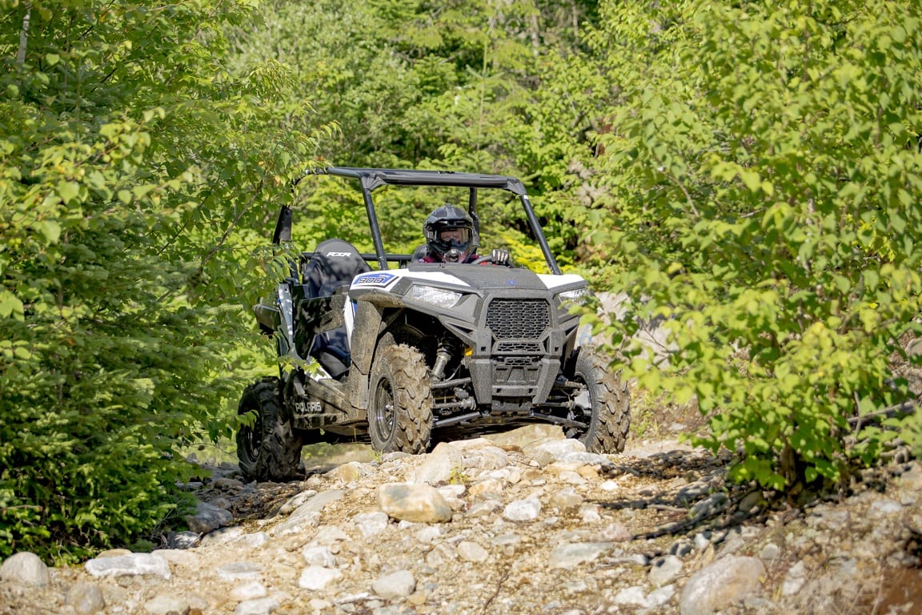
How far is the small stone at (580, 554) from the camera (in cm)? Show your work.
Endpoints: (550, 552), (611, 547)
Real size ≈ 30.5 cm
Size in pixels = √((611 - 550)² + (552 - 547)²) = 61 px
Focal length ≈ 2300 px
Distance from the camera = focal length · real size / size in pixels = 2300 · 30.5 / 61 = 1150.0 cm
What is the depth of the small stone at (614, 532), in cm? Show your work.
Endpoints: (600, 534), (631, 535)
Real size ≈ 16.0 cm
Size in pixels = √((631 - 600)² + (535 - 534)²) = 31 px
Distance from the camera = focal length · real size / size in pixels = 2300 · 16.0 / 31 = 1187.1 cm
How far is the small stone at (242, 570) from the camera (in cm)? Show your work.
Endpoints: (217, 573), (261, 568)
Real size ≈ 23.8 cm
Size in pixels = √((261 - 217)² + (573 - 568)²) = 44 px
Distance from the camera = focal length · real size / size in pixels = 2300 · 23.8 / 44 = 1244.1 cm
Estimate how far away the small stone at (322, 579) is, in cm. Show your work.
Endpoints: (299, 577), (341, 577)
Real size ≈ 22.0 cm
Size in pixels = 341 - 299 = 42 px
Distance from the camera = focal length · real size / size in pixels = 2300 · 22.0 / 42 = 1204.8 cm
